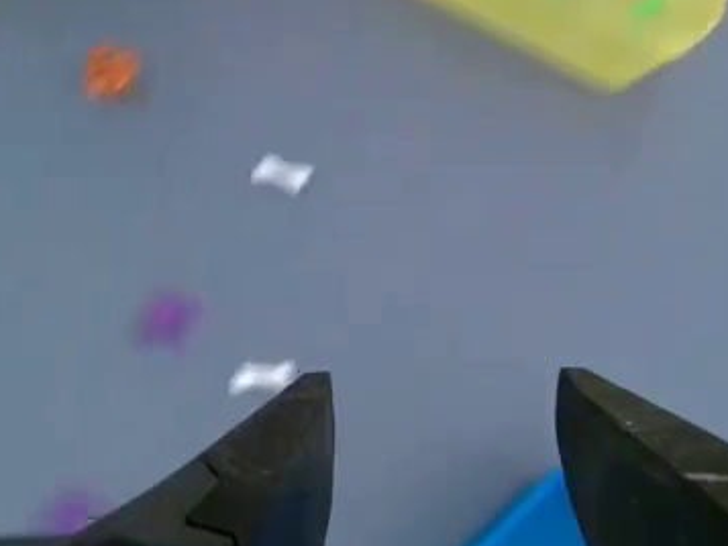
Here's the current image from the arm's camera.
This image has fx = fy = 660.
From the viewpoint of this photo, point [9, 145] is 326 millimetres away.
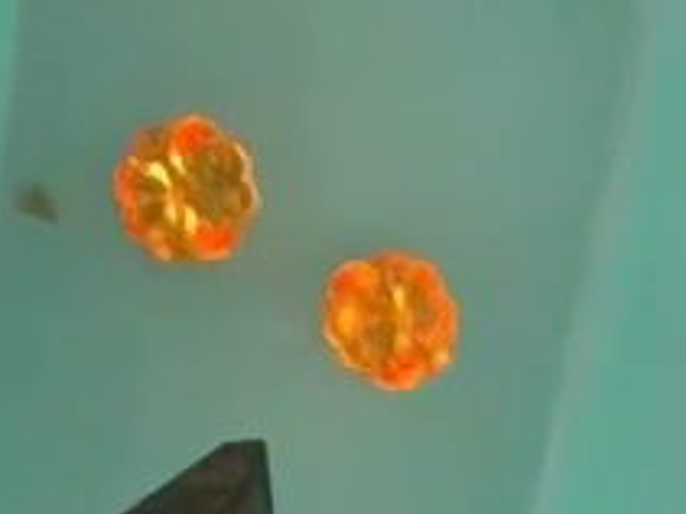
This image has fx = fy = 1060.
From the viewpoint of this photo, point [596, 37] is 194 millimetres away.
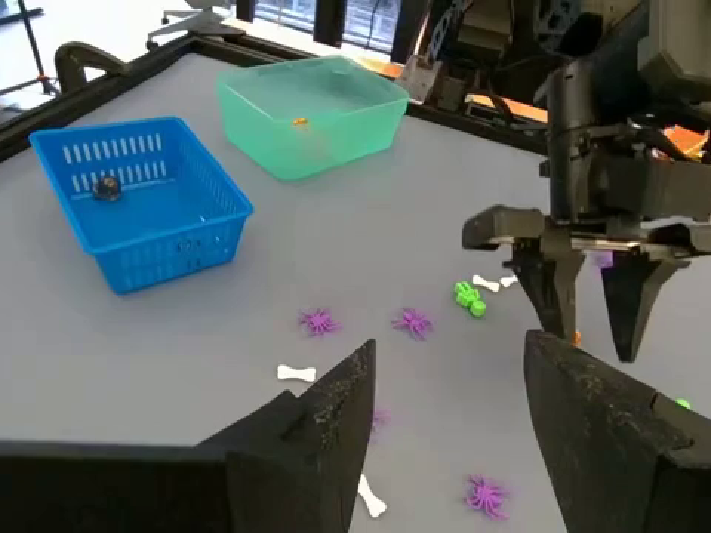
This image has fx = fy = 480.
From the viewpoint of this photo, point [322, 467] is 64 millimetres away.
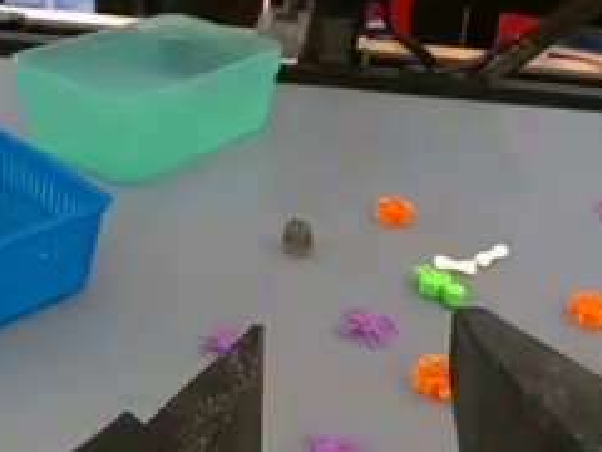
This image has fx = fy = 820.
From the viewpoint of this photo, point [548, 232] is 548 millimetres away.
